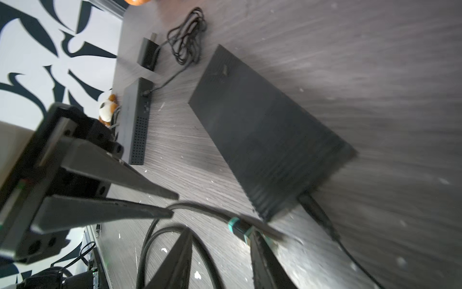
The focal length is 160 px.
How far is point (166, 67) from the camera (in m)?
0.30
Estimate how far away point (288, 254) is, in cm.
11.7
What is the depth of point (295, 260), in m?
0.11
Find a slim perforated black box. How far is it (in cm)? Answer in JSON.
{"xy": [281, 152], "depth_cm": 10.2}
